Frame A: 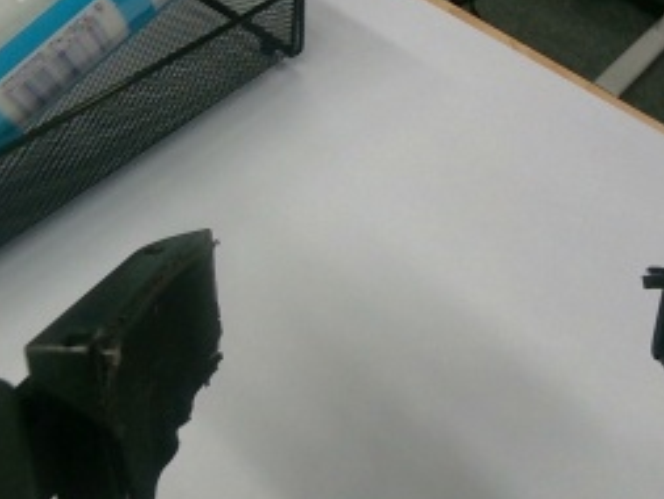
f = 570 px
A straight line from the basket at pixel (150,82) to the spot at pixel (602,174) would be 26 centimetres long.
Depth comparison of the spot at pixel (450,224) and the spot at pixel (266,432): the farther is the spot at pixel (450,224).
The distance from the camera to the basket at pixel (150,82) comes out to 28 centimetres.
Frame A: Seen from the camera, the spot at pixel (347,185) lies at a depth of 32 centimetres.
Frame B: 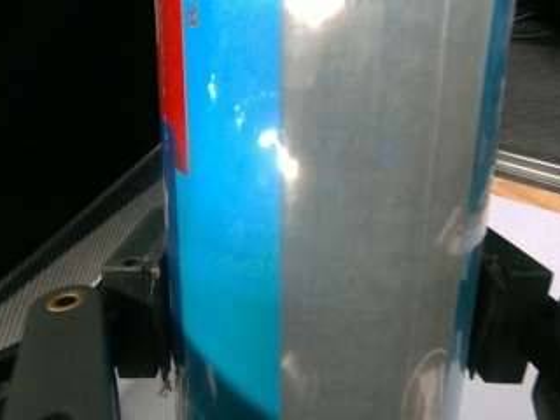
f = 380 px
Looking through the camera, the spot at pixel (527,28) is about 156 centimetres away.
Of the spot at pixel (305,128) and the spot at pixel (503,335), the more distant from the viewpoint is the spot at pixel (503,335).
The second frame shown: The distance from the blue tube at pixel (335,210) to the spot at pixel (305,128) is 1 centimetre.
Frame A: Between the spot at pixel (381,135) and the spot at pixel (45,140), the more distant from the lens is the spot at pixel (381,135).
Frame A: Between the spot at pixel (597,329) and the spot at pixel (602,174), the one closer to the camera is the spot at pixel (597,329).
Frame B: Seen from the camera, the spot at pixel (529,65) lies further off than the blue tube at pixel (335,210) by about 139 centimetres.
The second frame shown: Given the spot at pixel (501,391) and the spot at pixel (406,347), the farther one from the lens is the spot at pixel (501,391).
